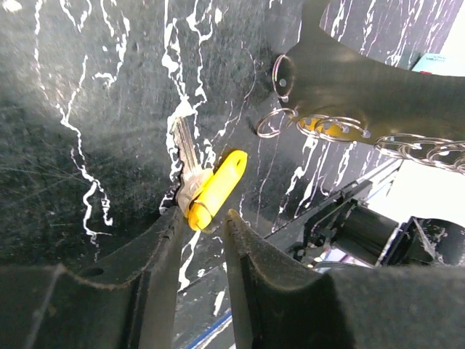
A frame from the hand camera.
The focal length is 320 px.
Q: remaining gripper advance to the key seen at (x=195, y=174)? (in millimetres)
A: 15 mm
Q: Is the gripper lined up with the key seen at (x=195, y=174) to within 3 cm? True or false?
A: true
